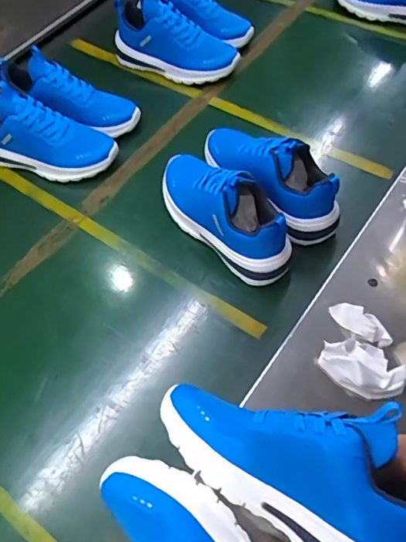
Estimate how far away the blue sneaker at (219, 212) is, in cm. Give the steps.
Edge pixels: (167, 163), (289, 268)
Physical span across the view ≈ 22.8 cm
Apparent span = √((289 − 167)² + (268 − 163)²) = 161 px
Focal length ≈ 460 px
Distance = focal length × physical span / apparent span = 460 × 22.8 / 161 = 65.1 cm
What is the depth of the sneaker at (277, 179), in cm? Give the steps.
Edge pixels: (214, 128), (331, 237)
Physical span across the view ≈ 23.3 cm
Apparent span = √((331 − 214)² + (237 − 128)²) = 160 px
Distance = focal length × physical span / apparent span = 460 × 23.3 / 160 = 67.0 cm
